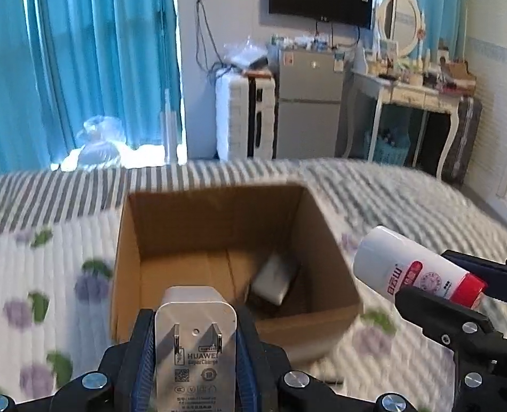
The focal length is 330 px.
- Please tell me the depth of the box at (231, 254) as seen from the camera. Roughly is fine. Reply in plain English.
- I'd say 0.4 m.
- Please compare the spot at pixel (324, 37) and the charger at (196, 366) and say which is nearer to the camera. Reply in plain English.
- Should be the charger at (196, 366).
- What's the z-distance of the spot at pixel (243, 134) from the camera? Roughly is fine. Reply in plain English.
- Close to 1.8 m.
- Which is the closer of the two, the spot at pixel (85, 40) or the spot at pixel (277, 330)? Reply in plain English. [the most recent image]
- Pretty sure it's the spot at pixel (277, 330).
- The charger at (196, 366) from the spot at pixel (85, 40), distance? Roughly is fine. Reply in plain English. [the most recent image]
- It comes to 2.3 m.
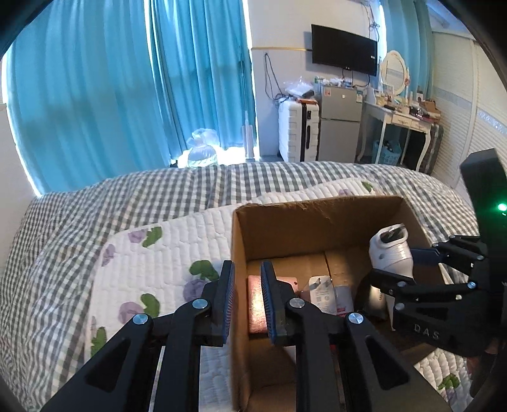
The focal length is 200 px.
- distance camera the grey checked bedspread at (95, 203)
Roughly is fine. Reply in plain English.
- Depth: 0.4 m.
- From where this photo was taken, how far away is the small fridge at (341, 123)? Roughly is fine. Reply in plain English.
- Depth: 1.4 m.
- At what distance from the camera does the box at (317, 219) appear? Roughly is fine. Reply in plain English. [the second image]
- Looks like 0.2 m.
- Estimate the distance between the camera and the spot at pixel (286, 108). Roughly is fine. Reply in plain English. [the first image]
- 1.8 m, roughly.
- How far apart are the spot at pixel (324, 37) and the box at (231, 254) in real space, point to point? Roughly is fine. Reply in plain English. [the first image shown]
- It's about 2.0 m.
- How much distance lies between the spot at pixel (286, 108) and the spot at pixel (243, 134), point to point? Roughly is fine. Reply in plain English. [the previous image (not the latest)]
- Roughly 0.3 m.
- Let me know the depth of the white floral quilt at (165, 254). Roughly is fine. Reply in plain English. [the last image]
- 0.3 m, roughly.
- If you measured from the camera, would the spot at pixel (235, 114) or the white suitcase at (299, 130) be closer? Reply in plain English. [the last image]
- The white suitcase at (299, 130) sits closer.
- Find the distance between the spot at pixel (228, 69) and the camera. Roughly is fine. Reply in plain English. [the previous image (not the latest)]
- Its depth is about 1.8 m.
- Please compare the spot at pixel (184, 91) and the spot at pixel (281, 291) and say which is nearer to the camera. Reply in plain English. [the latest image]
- The spot at pixel (281, 291) is nearer.
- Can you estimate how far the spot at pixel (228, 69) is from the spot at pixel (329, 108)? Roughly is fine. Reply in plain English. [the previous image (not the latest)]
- Estimated: 0.6 m.
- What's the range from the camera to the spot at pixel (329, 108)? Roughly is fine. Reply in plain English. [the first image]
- Depth: 1.9 m.
